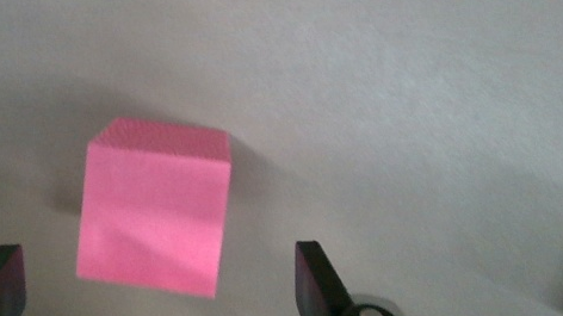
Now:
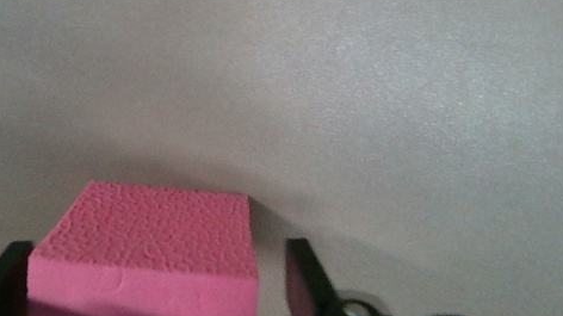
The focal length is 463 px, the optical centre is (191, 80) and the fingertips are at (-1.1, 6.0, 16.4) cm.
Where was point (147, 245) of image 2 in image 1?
[162, 146]
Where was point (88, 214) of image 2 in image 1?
[120, 131]
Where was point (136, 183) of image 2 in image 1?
[149, 118]
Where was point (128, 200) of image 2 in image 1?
[145, 127]
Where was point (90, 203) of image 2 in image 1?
[120, 126]
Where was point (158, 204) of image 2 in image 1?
[166, 131]
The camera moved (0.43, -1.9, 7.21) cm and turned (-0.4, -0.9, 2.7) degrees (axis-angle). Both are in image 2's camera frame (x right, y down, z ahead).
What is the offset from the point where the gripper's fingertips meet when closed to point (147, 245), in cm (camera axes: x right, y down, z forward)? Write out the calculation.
Match in image 1: (162, 146)
Lens distortion: small
Without the rotation = (162, 146) rotated by (0.4, 0.9, -2.7) degrees = (172, 144)
Shift in y = 144 - 245 = -101 px
Pixels from centre = 144 - 80 = 64 px
Depth = (focal length · move down - pixels from centre · move ahead) / shift = (463 · (-1.9) - 64 · 7.21) / (-101) = (-879.7 - 461.44) / (-101) = -1341.14 / (-101) = 13.3 cm
Right of the camera = (x - centre x) · depth / focal length = (147 - 191) · 13.3 / 463 = -1.3 cm
Down from the camera = (y - centre y) · depth / focal length = (245 - 80) · 13.3 / 463 = 4.7 cm
From the fingertips = (right, down, depth) - fingertips = (-1.3, 4.7, 13.3) - (-1.1, 6.0, 16.4) = (-0.2, -1.3, -3.1) cm
If I closed now, would that point be between the fingertips? maybe
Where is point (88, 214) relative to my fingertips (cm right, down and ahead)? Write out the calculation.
Match in image 1: (120, 131)
Lens distortion: small
Without the rotation = (120, 131) rotated by (0.4, 0.9, -2.7) degrees = (130, 131)
Shift in y = 131 - 214 = -83 px
Pixels from centre = 131 - 80 = 51 px
Depth = (focal length · move down - pixels from centre · move ahead) / shift = (463 · (-1.9) - 51 · 7.21) / (-83) = (-879.7 - 367.71) / (-83) = -1247.41 / (-83) = 15.0 cm
Right of the camera = (x - centre x) · depth / focal length = (88 - 191) · 15.0 / 463 = -3.3 cm
Down from the camera = (y - centre y) · depth / focal length = (214 - 80) · 15.0 / 463 = 4.3 cm
From the fingertips = (right, down, depth) - fingertips = (-3.3, 4.3, 15.0) - (-1.1, 6.0, 16.4) = (-2.2, -1.7, -1.4) cm
If I closed now, would that point be between the fingertips? maybe
